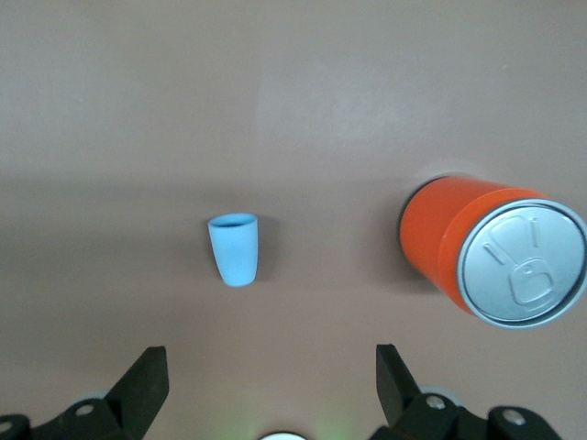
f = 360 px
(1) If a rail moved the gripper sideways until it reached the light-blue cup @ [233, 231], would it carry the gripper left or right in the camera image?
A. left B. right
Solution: A. left
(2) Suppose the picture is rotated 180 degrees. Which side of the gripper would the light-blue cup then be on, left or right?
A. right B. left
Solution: A. right
